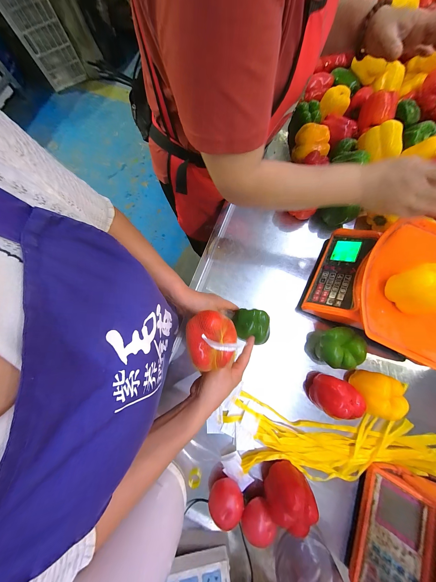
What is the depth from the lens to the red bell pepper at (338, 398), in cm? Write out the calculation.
Opposite edges: (308, 374), (361, 417)
True size across the view ≈ 14.1 cm
Apparent size = √((361 - 308)² + (417 - 374)²) = 68 px
Focal length ≈ 190 px
Depth = focal length · true size / apparent size = 190 · 14.1 / 68 = 39.4 cm
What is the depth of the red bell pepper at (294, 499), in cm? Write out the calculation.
Opposite edges: (276, 461), (303, 537)
True size across the view ≈ 15.4 cm
Apparent size = √((303 - 276)² + (537 - 461)²) = 81 px
Depth = focal length · true size / apparent size = 190 · 15.4 / 81 = 36.1 cm
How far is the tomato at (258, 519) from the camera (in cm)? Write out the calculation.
Opposite edges: (248, 502), (267, 546)
True size across the view ≈ 9.3 cm
Apparent size = √((267 - 248)² + (546 - 502)²) = 48 px
Depth = focal length · true size / apparent size = 190 · 9.3 / 48 = 36.8 cm
